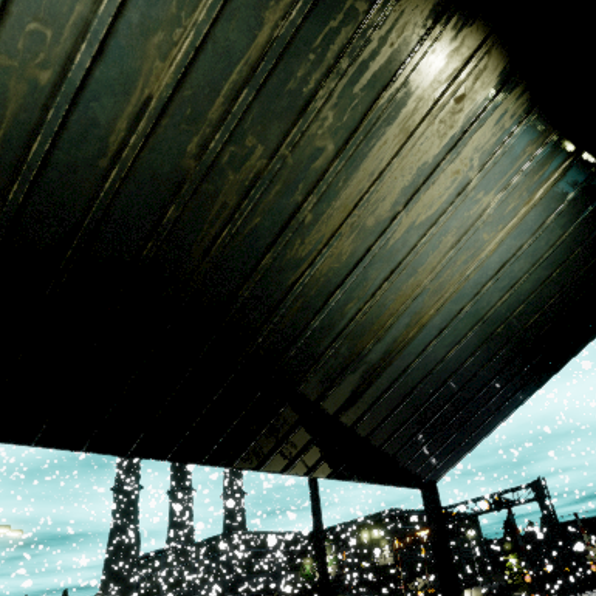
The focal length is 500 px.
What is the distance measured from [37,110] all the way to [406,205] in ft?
10.1

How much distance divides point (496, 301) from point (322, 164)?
3.37m

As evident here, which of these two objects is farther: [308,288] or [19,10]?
[308,288]

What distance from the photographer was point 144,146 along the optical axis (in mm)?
3842

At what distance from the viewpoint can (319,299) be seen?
530 cm

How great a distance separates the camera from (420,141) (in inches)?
181

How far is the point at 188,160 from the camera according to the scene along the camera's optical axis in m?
4.00

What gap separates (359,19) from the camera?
12.6 ft

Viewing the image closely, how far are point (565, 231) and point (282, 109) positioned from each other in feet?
13.4

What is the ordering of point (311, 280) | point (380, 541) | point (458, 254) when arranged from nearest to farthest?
point (311, 280) < point (458, 254) < point (380, 541)

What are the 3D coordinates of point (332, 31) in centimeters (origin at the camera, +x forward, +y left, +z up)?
(381, -27, 188)

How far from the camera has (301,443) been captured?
678 cm

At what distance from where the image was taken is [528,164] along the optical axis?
17.1 feet

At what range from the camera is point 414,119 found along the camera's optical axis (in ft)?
14.6

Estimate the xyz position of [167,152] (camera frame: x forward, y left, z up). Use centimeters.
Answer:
(392, 92, 104)

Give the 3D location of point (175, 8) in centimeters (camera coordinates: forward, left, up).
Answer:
(344, 73, 177)

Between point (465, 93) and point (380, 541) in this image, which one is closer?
point (465, 93)

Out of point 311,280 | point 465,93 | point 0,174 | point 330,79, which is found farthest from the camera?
point 311,280

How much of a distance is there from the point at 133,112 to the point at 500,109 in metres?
3.19

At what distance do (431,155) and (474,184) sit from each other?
0.71 m

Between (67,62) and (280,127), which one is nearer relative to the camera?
(67,62)

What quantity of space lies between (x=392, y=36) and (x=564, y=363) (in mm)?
6583

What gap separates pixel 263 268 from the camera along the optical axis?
482 cm
